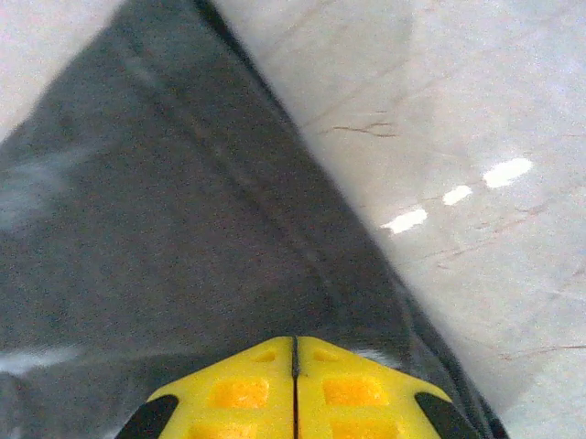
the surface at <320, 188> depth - 10.5 cm
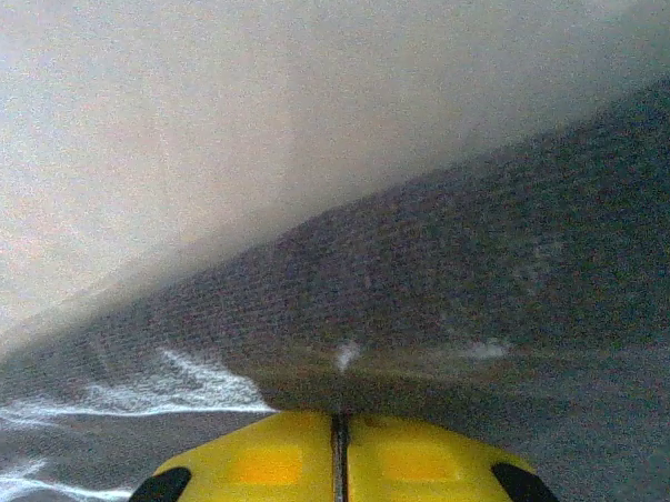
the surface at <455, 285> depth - 6.5 cm
